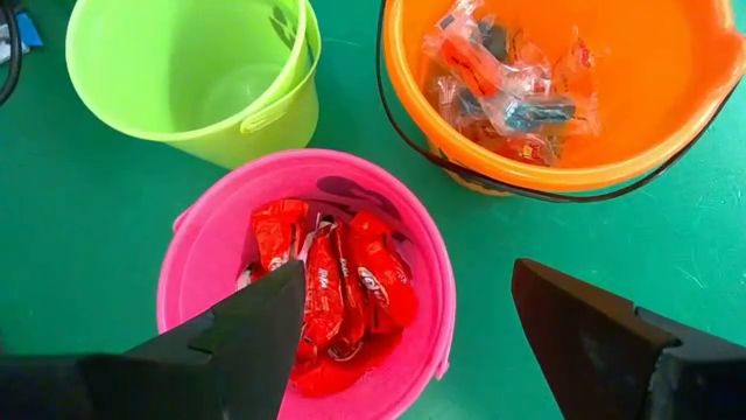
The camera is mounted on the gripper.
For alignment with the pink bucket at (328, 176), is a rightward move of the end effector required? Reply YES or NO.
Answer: NO.
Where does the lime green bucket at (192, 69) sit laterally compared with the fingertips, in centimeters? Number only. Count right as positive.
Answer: -16.8
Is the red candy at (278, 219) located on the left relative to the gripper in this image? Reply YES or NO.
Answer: YES.
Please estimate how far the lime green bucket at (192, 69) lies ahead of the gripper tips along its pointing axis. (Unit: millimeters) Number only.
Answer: 240
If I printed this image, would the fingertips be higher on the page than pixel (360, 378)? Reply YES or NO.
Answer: YES.
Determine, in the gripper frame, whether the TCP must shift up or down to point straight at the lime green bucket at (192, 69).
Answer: up
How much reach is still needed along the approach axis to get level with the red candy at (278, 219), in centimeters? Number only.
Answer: 12.8
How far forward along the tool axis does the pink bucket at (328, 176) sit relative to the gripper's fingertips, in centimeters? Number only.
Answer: 11.8
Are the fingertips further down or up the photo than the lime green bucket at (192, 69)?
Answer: Down.
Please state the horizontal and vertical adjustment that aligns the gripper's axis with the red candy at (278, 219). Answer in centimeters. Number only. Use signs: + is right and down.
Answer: (-7.6, 3.4)
